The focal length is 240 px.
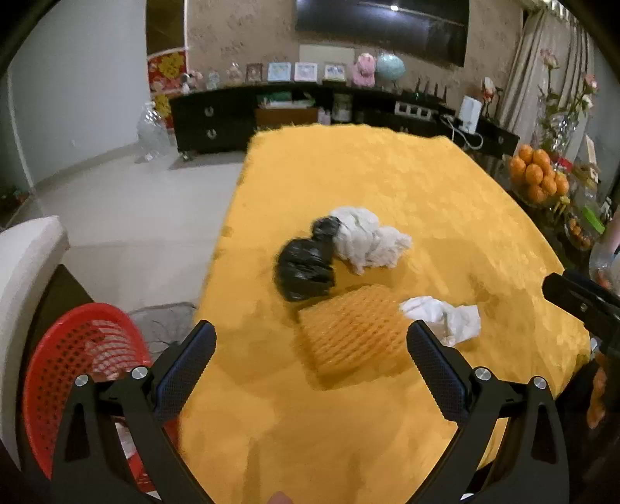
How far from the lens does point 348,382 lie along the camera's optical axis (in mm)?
154

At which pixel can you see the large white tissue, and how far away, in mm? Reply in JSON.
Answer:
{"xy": [368, 240], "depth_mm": 207}

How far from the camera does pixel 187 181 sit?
3.653 feet

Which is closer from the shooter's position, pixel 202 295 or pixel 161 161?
pixel 202 295

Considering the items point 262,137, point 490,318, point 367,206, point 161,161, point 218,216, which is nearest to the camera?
point 490,318

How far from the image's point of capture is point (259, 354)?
0.544 ft

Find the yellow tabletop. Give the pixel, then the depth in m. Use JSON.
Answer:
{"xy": [407, 186], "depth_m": 0.353}

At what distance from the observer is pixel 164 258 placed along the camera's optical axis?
0.746 metres

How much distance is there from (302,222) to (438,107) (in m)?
1.417

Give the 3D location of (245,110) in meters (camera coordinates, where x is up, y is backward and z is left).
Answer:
(0.818, -1.113, 0.357)

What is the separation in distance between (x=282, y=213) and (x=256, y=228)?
0.130 ft

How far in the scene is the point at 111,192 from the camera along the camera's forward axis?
1094 mm

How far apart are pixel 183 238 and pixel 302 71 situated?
1.070m

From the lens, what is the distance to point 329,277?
19.7 cm

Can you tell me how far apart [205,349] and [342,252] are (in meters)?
0.147

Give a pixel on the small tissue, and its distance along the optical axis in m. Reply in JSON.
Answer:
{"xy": [446, 318], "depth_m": 0.162}

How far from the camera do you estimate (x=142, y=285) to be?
25.92 inches

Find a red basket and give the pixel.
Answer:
[78,349]

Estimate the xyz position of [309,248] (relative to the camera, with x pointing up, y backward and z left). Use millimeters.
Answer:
(8, -195, 0)

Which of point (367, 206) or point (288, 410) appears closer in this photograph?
point (288, 410)

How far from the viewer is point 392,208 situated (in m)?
0.305
